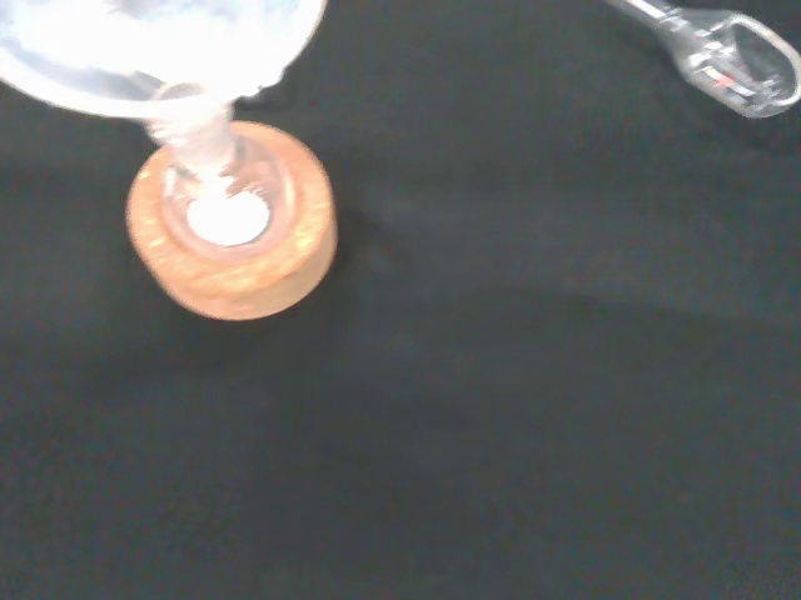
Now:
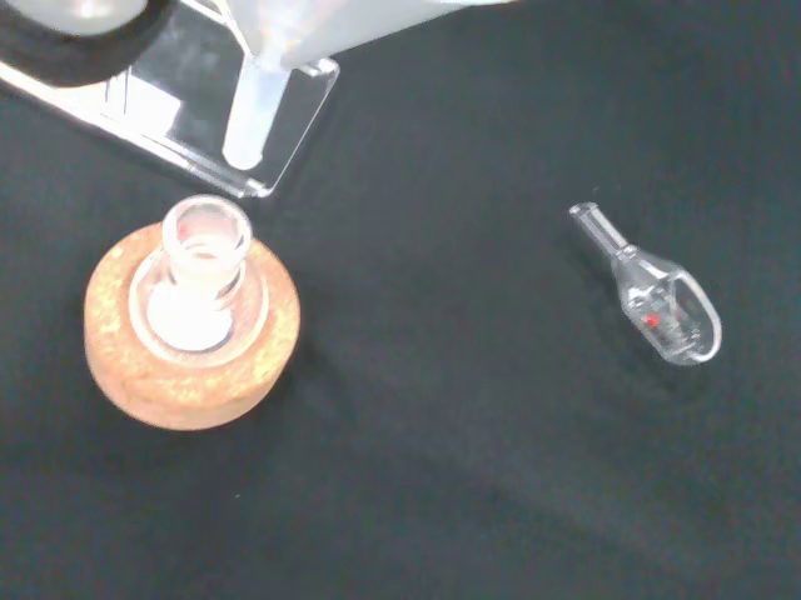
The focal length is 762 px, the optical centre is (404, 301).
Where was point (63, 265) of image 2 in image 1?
[116, 205]
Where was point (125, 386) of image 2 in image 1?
[189, 290]
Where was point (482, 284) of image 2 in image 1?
[521, 102]
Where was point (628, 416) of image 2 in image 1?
[716, 188]
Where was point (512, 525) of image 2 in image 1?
[605, 326]
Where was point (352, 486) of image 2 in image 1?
[431, 330]
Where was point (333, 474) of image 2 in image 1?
[409, 323]
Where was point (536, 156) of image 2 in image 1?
out of view
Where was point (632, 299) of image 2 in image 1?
[696, 66]
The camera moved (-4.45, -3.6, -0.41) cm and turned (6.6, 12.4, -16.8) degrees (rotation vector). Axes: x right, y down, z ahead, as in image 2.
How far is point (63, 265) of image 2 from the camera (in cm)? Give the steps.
Same point in image 1: (116, 205)
Lens distortion: small
Without the rotation = (116, 205) rotated by (-6.6, -12.4, 16.8) degrees = (-51, 175)
Parallax in x = -51 − 63 = -114 px
Pixels from centre = -51 − 404 = -455 px
Depth = (focal length × move right − pixels from centre × move ahead) ÷ parallax = (762 × (-4.45) − (-455) × (-0.41)) ÷ (-114) = (-3390.9 − 186.55) ÷ (-114) = -3577.45 ÷ (-114) = 31.4 cm
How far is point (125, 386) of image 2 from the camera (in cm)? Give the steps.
Same point in image 1: (189, 290)
Lens distortion: small
Without the rotation = (189, 290) rotated by (-6.6, -12.4, 16.8) degrees = (-1, 287)
Parallax in x = -1 − 125 = -126 px
Pixels from centre = -1 − 404 = -405 px
Depth = (focal length × move right − pixels from centre × move ahead) ÷ parallax = (762 × (-4.45) − (-405) × (-0.41)) ÷ (-126) = (-3390.9 − 166.05) ÷ (-126) = -3556.95 ÷ (-126) = 28.2 cm
